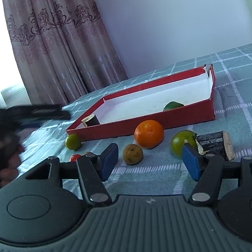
- What would you say the width of the brown fruit at (133, 154) is? A rough figure will do.
- about 28 mm
- the depth at the brown fruit at (133, 154)? A rough figure will do.
- about 220 mm
